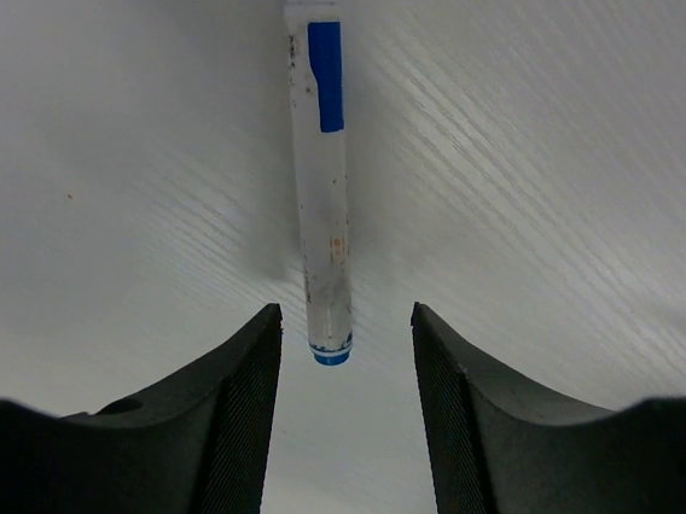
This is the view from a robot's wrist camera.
Prompt: Between the spot at (672, 333) and the spot at (403, 97), which is nearer the lens?
Response: the spot at (403, 97)

Prompt: Report the depth value at the spot at (603, 122). Measure in millimetres.
Response: approx. 147 millimeters

Prompt: is the spot at (36, 218) closer than 200 millimeters to the camera
Answer yes or no.
Response: yes

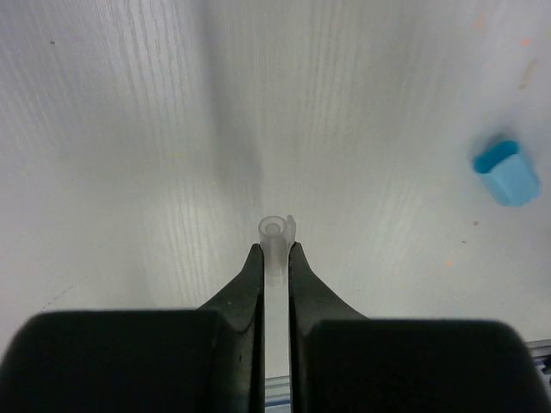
Prompt: Between the spot at (279, 376) and the spot at (111, 54), which is nearer the lens?
Response: the spot at (111, 54)

Prompt: Report the depth value at the spot at (141, 245). Measure in millimetres.
Response: approx. 185 millimeters

Prompt: is the spot at (221, 168) closer than 100 millimeters to the camera
Answer yes or no.
Response: no

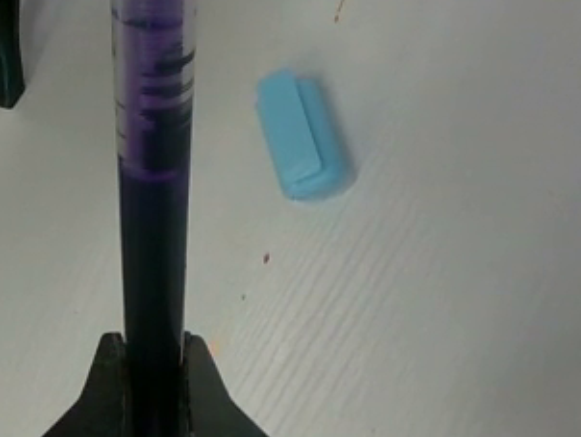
Prompt: Report the depth value at the spot at (297, 54). Measure in millimetres.
Response: approx. 291 millimeters

Prompt: is the spot at (6, 303) closer than 730 millimeters to the camera
Answer yes or no.
Response: yes

